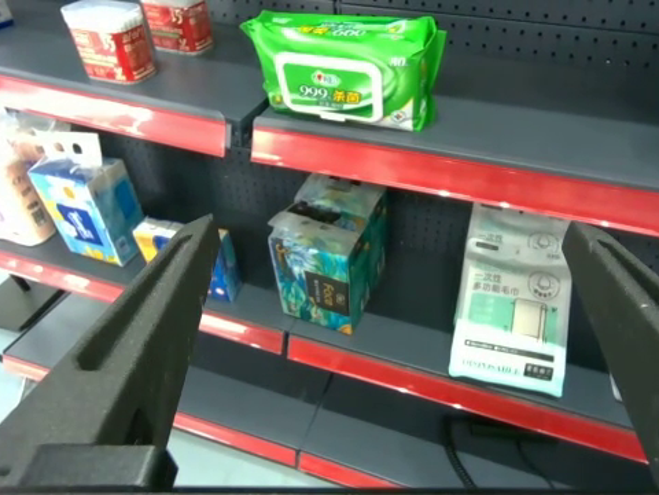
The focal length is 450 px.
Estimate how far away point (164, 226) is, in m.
0.746
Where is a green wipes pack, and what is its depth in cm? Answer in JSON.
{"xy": [350, 66], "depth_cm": 43.9}
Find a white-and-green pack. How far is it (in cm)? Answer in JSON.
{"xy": [515, 290], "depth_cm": 72.6}
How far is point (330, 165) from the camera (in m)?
0.492
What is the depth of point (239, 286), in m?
0.828
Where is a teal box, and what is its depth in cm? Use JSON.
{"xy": [88, 194], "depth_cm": 75.0}
